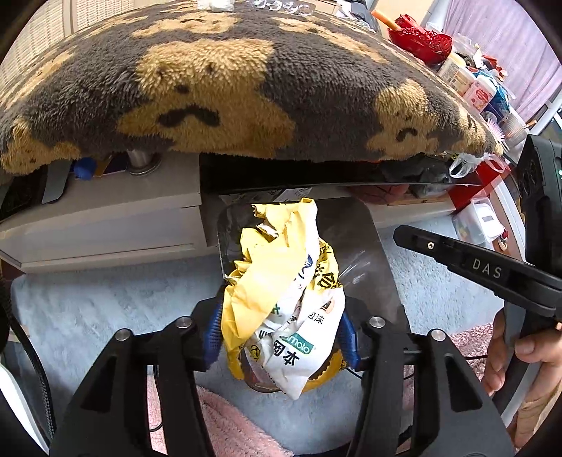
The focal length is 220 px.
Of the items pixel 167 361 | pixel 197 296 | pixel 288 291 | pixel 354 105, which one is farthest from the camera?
pixel 197 296

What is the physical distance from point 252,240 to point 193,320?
0.04m

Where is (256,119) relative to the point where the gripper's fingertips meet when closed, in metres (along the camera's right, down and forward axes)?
(-0.017, -0.108, 0.004)

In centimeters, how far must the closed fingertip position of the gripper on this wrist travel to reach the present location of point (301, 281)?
4.8

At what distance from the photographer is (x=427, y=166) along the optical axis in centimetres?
41.5

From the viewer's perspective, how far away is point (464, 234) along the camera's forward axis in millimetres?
633

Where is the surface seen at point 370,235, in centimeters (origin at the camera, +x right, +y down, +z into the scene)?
(11.2, 1.1, 25.9)

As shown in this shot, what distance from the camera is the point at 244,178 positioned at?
0.27 m

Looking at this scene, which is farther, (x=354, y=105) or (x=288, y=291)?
(x=354, y=105)

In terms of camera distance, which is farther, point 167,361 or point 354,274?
point 354,274

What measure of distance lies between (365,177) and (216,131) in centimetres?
26.8

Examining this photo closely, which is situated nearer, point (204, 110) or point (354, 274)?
point (204, 110)

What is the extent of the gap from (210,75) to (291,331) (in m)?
0.13

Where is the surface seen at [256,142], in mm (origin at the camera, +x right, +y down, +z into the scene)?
(-20, -64, 157)

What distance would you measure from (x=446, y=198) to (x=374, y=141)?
713mm

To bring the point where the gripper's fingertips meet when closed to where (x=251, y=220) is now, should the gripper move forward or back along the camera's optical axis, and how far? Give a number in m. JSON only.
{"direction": "forward", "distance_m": 0.097}

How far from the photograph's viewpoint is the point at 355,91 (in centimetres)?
12.5

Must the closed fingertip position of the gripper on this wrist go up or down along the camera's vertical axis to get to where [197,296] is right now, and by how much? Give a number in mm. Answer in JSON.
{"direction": "down", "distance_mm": 102}

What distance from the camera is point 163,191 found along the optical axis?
0.23 m

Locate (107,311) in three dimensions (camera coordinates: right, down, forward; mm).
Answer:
(-365, 178, 314)

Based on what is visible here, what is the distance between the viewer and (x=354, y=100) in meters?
0.13

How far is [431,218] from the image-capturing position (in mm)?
645

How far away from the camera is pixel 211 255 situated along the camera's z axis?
0.42m

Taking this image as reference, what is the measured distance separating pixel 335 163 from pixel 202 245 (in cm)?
27.1

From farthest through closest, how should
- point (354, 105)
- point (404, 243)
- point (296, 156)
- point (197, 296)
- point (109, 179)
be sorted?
point (197, 296) → point (109, 179) → point (296, 156) → point (404, 243) → point (354, 105)

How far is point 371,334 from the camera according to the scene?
6.7 centimetres

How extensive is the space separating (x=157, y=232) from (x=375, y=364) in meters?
0.33
